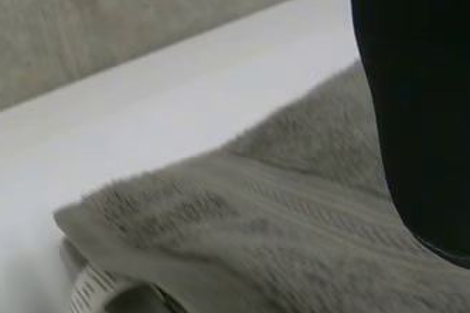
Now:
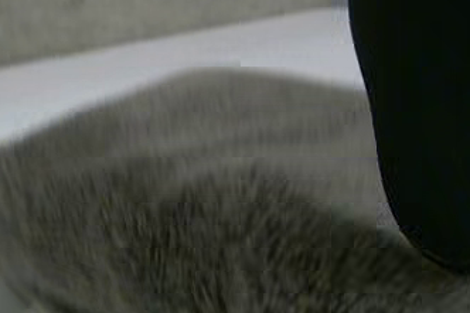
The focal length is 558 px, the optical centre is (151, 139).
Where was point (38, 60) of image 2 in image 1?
[189, 37]
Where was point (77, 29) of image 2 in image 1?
[220, 1]
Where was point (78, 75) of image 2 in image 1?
[236, 46]
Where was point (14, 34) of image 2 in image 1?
[165, 16]
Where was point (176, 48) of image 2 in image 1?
[321, 4]
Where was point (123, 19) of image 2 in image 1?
out of view
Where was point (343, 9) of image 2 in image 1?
out of view
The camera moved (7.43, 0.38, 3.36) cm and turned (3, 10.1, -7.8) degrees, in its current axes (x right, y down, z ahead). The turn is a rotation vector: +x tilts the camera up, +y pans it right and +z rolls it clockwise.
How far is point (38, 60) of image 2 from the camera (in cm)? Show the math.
In image 1: (189, 37)
Lens distortion: small
With the camera's turn undone = (189, 37) rotated by (-3, -10.1, 7.8) degrees = (102, 66)
Disparity in x = 102 − 38 = 64 px
Pixels from centre = 102 − 151 = -49 px
Depth = (focal length × move right − pixels from centre × move ahead) ÷ disparity = (558 × 7.43 − (-49) × 3.36) ÷ 64 = (4145.94 − (-164.64)) ÷ 64 = 4310.58 ÷ 64 = 67.4 cm
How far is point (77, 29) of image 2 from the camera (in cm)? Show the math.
In image 1: (220, 1)
Lens distortion: small
With the camera's turn undone = (220, 1) rotated by (-3, -10.1, 7.8) degrees = (137, 36)
Disparity in x = 137 − 77 = 60 px
Pixels from centre = 137 − 151 = -14 px
Depth = (focal length × move right − pixels from centre × move ahead) ÷ disparity = (558 × 7.43 − (-14) × 3.36) ÷ 60 = (4145.94 − (-47.04)) ÷ 60 = 4192.98 ÷ 60 = 69.9 cm
